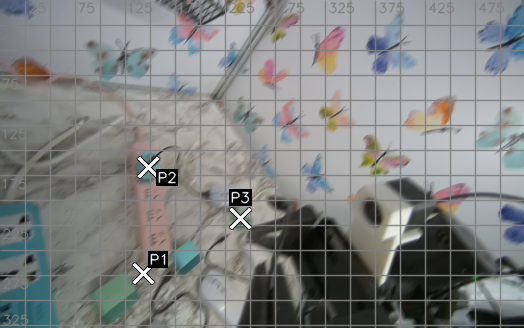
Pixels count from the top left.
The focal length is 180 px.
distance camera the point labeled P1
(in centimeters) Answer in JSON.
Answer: {"value_cm": 30.9}
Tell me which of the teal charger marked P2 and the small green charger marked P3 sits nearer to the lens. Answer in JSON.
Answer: {"value": "teal charger"}
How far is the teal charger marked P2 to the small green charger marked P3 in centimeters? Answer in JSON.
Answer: {"value_cm": 25.3}
